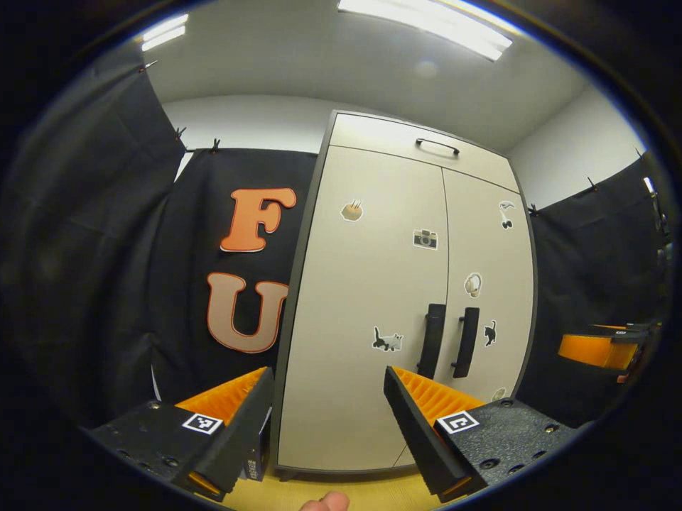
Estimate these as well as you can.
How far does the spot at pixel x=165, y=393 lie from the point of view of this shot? 53.4 centimetres
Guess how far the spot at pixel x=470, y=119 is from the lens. 146.2 centimetres
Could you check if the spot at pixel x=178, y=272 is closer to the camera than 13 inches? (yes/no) No
